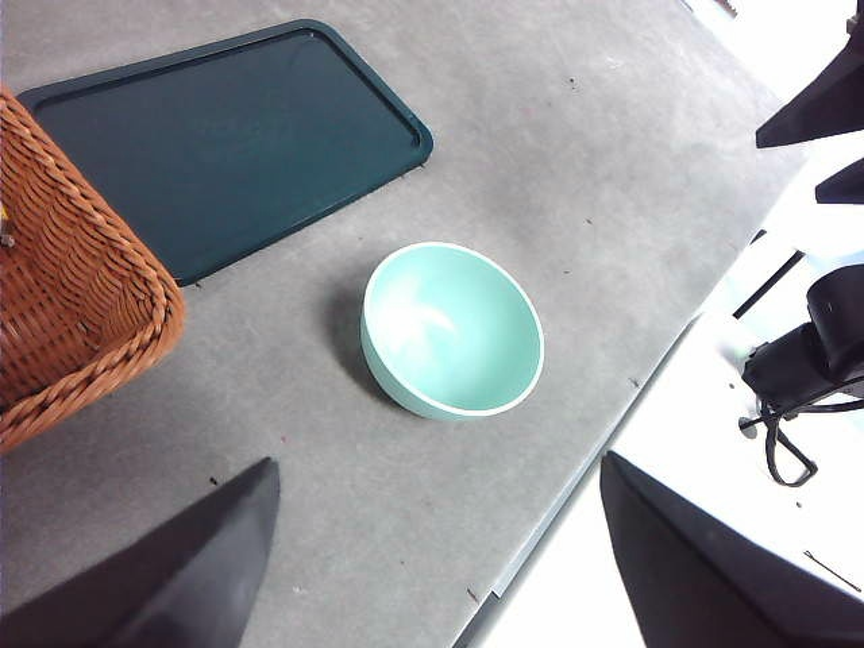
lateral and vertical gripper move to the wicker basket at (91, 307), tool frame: 0.186 meters left and 0.034 meters down.
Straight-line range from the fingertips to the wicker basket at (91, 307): 0.277 meters.
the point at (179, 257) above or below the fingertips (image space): Above.
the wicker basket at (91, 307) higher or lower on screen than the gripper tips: Higher.
